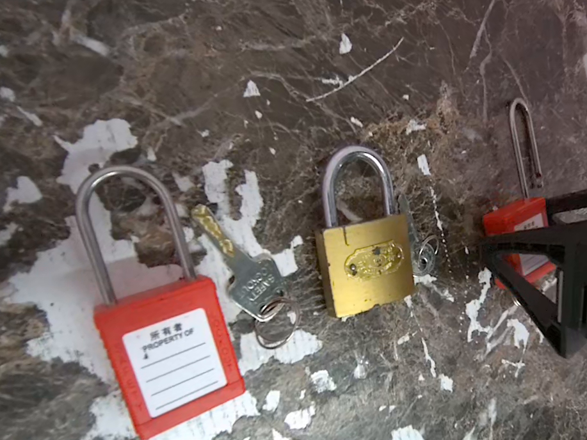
What distance is the spot at pixel (469, 103) from the camera at? Use cm. -> 24.7
Now find how far the spot at pixel (360, 227) is from the spot at pixel (222, 357). Use cm. -> 7.8
Compute the norm of the vector from the spot at pixel (87, 180) to the spot at pixel (340, 144). Use cm. -> 10.3
Estimate the distance that separates the spot at pixel (146, 343) and the spot at pixel (469, 103). Use cm. -> 20.4
What's the camera's distance to the spot at pixel (360, 227)? Use cm. -> 19.8
